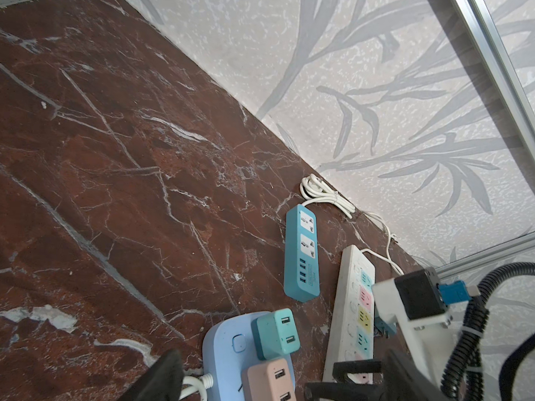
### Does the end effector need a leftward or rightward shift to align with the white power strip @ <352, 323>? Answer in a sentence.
Measured against the claw, the white power strip @ <352, 323> lies right.

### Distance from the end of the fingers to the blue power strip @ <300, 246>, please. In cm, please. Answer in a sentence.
Right now, the blue power strip @ <300, 246> is 32.2cm from the gripper tips.

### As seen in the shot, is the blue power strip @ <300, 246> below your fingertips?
No.

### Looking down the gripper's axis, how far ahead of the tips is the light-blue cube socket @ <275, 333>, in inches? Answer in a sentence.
Along the tool axis, the light-blue cube socket @ <275, 333> sits beyond the tool tip by 4.8in.

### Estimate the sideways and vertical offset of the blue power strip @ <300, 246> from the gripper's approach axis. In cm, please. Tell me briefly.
Shift 3.3cm to the right and 13.3cm down.

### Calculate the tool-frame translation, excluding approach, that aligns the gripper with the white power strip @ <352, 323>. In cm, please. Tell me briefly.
Shift 11.9cm to the right and 24.1cm down.

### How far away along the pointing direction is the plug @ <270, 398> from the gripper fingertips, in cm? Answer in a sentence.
Depth-wise, along the approach, the plug @ <270, 398> lies in front of the fingers by 7.2cm.

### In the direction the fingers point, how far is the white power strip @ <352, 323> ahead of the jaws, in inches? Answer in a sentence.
Moving straight along its axis, the tool tip reaches the level of the white power strip @ <352, 323> after 9.4in.

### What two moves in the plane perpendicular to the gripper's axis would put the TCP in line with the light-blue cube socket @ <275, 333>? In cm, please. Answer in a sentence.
It's 0.6cm to the left and 12.6cm down in the gripper's frame.

